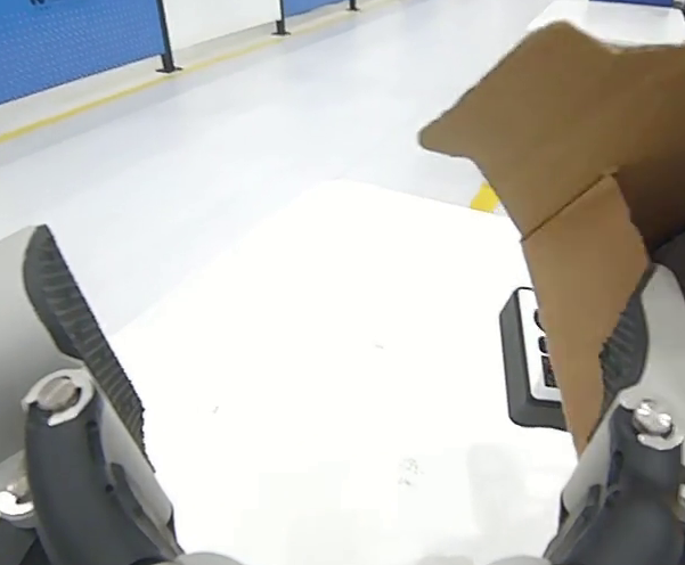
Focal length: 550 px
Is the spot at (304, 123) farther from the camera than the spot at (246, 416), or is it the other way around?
That would be the spot at (304, 123).
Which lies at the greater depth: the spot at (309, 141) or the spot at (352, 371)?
That's the spot at (309, 141).
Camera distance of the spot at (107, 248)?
That's 1.93m.
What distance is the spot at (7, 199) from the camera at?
Maybe 2.24m.
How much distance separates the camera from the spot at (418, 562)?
About 0.36m.
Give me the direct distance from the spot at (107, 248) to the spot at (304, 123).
Approximately 1.35m.
